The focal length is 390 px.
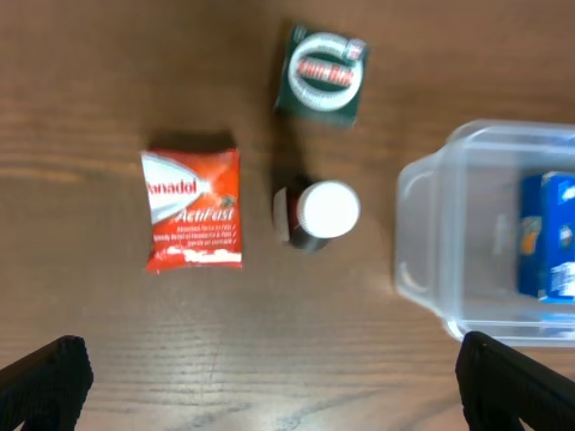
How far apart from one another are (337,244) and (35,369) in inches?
10.42

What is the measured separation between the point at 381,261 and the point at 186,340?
0.170 meters

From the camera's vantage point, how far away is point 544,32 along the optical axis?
14.06 inches

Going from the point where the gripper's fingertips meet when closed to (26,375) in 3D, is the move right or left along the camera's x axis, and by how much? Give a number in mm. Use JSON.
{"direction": "left", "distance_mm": 42}

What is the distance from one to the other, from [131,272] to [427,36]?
1.030ft

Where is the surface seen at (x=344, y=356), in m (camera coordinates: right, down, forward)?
(0.046, 0.115, 0.320)

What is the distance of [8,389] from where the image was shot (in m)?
0.064

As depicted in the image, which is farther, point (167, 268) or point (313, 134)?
point (313, 134)

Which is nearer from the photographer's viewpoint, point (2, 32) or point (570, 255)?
point (2, 32)

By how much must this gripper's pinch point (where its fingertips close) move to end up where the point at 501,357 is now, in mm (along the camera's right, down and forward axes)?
(50, -5, -13)

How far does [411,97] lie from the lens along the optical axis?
33.5 centimetres

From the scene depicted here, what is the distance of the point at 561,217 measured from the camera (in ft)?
1.038

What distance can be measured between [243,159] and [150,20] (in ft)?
0.435

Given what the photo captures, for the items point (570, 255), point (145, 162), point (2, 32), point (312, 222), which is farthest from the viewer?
point (570, 255)

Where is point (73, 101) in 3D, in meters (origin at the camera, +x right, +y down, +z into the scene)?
(-0.165, -0.089, 0.290)

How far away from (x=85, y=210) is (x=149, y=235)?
0.052 m

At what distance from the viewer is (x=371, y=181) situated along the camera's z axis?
1.074 ft

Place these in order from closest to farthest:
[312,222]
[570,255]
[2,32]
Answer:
[312,222]
[2,32]
[570,255]

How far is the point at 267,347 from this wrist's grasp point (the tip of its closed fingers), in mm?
226

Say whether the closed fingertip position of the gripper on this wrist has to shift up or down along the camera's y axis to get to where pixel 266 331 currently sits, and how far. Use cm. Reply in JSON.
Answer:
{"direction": "down", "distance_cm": 5.8}

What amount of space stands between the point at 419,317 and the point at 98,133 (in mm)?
299

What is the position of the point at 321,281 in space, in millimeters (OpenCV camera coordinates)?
(27, 54, 318)

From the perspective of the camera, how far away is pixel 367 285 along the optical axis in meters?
0.324

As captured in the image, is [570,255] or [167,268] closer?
[167,268]

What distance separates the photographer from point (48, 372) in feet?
0.247

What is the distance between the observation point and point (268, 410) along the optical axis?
1.012 feet

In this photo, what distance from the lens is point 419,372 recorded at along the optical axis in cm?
33.0
